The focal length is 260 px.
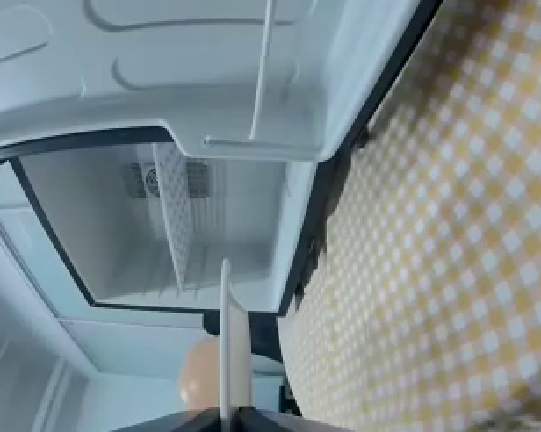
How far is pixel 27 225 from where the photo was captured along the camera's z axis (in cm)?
119.8

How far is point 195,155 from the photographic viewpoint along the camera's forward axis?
21.8 centimetres

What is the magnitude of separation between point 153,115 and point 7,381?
334.7 centimetres

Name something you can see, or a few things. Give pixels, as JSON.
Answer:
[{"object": "plate", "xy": [225, 357]}, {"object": "yellow checked tablecloth", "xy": [512, 220]}]

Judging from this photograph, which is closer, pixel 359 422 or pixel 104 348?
pixel 359 422

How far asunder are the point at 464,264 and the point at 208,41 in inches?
9.14

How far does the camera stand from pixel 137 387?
2.253 meters

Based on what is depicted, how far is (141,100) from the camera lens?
0.718 ft

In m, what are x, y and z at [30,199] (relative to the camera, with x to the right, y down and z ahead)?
(-0.375, -0.048, 0.331)

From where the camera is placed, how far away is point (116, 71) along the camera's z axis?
193mm

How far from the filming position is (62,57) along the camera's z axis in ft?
0.551

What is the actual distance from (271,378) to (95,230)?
7.885ft

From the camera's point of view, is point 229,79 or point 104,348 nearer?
point 229,79

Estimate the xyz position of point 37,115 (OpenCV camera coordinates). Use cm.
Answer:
(-21.9, -11.3, 20.5)

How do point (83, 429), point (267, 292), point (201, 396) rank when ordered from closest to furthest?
point (201, 396) < point (267, 292) < point (83, 429)

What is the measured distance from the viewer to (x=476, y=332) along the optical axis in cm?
13.5

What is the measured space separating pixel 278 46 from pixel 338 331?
12.86 inches

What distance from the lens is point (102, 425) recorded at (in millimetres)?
1852
